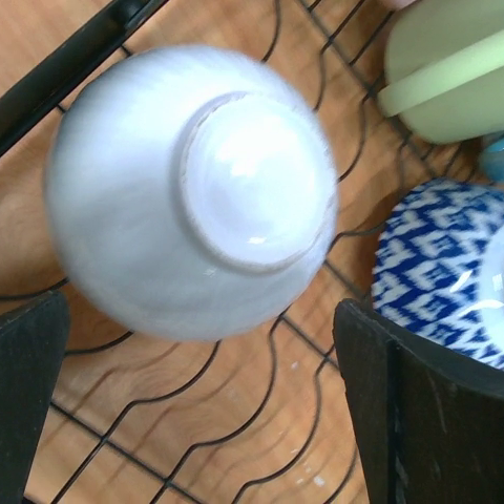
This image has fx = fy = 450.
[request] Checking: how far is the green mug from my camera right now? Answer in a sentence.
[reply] The green mug sits 17.7 cm from the camera.
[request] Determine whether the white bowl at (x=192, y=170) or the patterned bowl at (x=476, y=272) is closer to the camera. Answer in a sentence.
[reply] Looking at the white bowl at (x=192, y=170) and the patterned bowl at (x=476, y=272), the camera sits closer to the white bowl.
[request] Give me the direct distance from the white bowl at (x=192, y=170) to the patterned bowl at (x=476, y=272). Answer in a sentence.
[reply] The estimated distance from the patterned bowl at (x=476, y=272) to the white bowl at (x=192, y=170) is 15.7 cm.
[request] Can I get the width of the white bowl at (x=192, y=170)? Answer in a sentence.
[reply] The width across the white bowl at (x=192, y=170) works out to 9.4 cm.
